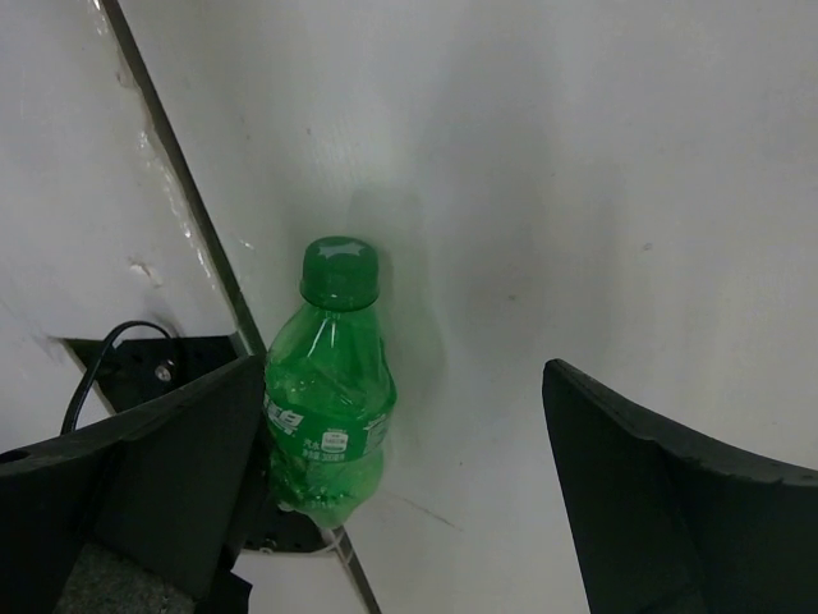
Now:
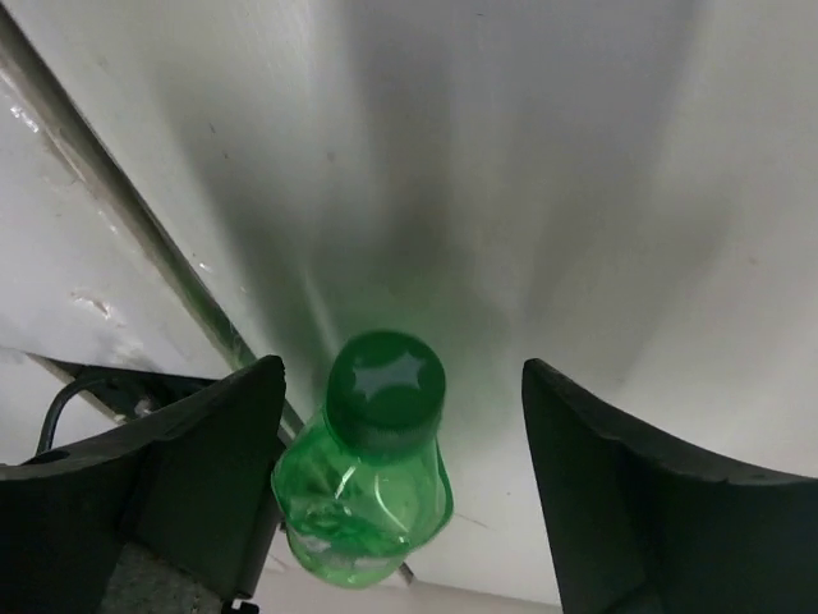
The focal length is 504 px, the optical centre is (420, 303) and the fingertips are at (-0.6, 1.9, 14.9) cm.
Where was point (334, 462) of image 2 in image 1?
[306, 328]
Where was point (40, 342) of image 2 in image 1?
[97, 313]
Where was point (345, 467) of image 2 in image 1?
[317, 324]
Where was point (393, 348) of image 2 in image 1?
[342, 236]
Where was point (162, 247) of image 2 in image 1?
[196, 207]
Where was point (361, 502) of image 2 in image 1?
[322, 355]
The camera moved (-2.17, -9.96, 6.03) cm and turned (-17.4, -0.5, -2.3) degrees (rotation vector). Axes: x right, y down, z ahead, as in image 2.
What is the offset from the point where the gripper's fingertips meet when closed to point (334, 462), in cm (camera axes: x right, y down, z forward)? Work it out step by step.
Match in image 1: (306, 328)
Lens distortion: small
With the camera's turn undone = (306, 328) rotated by (17.4, 0.5, 2.3) degrees = (309, 167)
Parallax in y = 167 - 462 = -295 px
Pixels from centre = 167 - 303 = -136 px
Depth = (focal length · move down - pixels from centre · move ahead) / parallax = (504 · (-9.96) - (-136) · 6.03) / (-295) = (-5019.84 - (-820.08)) / (-295) = -4199.76 / (-295) = 14.2 cm
Right of the camera = (x - centre x) · depth / focal length = (334 - 420) · 14.2 / 504 = -2.4 cm
Down from the camera = (y - centre y) · depth / focal length = (462 - 303) · 14.2 / 504 = 4.5 cm
From the fingertips = (right, down, depth) - fingertips = (-2.4, 4.5, 14.2) - (-0.6, 1.9, 14.9) = (-1.8, 2.6, -0.7) cm
Between the fingers? maybe
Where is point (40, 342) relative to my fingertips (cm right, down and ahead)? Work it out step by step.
Match in image 1: (97, 313)
Lens distortion: small
With the camera's turn undone = (97, 313) rotated by (17.4, 0.5, 2.3) degrees = (92, 143)
Parallax in y = 143 - 342 = -199 px
Pixels from centre = 143 - 303 = -160 px
Depth = (focal length · move down - pixels from centre · move ahead) / parallax = (504 · (-9.96) - (-160) · 6.03) / (-199) = (-5019.84 - (-964.8)) / (-199) = -4055.04 / (-199) = 20.4 cm
Right of the camera ≈ -15.6 cm
Down from the camera ≈ 1.6 cm
From the fingertips = (right, down, depth) - fingertips = (-15.6, 1.6, 20.4) - (-0.6, 1.9, 14.9) = (-15.0, -0.3, 5.5) cm
Between the fingers? no
